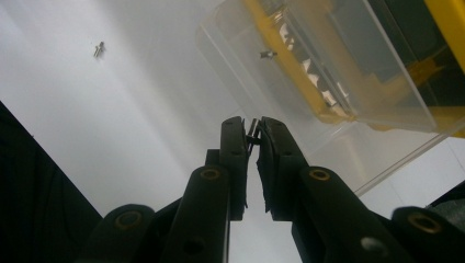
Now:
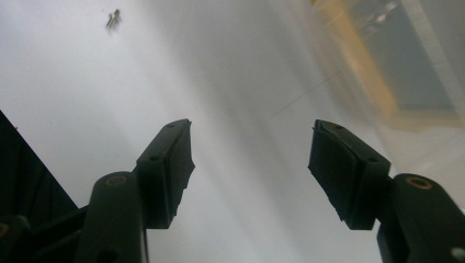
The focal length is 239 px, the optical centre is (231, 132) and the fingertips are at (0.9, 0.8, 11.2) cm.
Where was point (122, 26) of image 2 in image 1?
[106, 54]
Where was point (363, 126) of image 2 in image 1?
[304, 121]
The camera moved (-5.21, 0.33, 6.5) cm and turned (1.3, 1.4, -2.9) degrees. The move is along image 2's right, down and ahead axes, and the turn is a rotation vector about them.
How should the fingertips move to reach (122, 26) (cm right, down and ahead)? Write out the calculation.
Same point in image 1: (106, 54)
Lens distortion: small
Without the rotation = (106, 54) rotated by (-1.3, -1.4, 2.9) degrees = (103, 53)
Shift in y = 53 - 26 = 27 px
Pixels from centre = 53 - 132 = -79 px
Depth = (focal length * move down - pixels from centre * move ahead) / shift = (239 * 0.33 - (-79) * 6.5) / 27 = (78.87 - (-513.5)) / 27 = 592.37 / 27 = 21.9 cm
Right of the camera ≈ -10.2 cm
Down from the camera ≈ -9.8 cm
From the fingertips = (right, down, depth) - fingertips = (-10.2, -9.8, 21.9) - (0.9, 0.8, 11.2) = (-11.1, -10.6, 10.7) cm
Between the fingers? no
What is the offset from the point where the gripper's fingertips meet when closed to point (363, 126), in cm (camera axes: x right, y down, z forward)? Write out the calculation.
Same point in image 1: (304, 121)
Lens distortion: small
Without the rotation = (304, 121) rotated by (-1.3, -1.4, 2.9) degrees = (298, 130)
Shift in x = 298 - 363 = -65 px
Pixels from centre = 298 - 231 = 67 px
Depth = (focal length * move right - pixels from centre * move ahead) / shift = (239 * (-5.21) - 67 * 6.5) / (-65) = (-1245.19 - 435.5) / (-65) = -1680.69 / (-65) = 25.9 cm
Right of the camera = (x - centre x) * depth / focal length = (363 - 231) * 25.9 / 239 = 14.3 cm
Down from the camera = (y - centre y) * depth / focal length = (126 - 132) * 25.9 / 239 = -0.7 cm
From the fingertips = (right, down, depth) - fingertips = (14.3, -0.7, 25.9) - (0.9, 0.8, 11.2) = (13.4, -1.5, 14.7) cm
Between the fingers? no
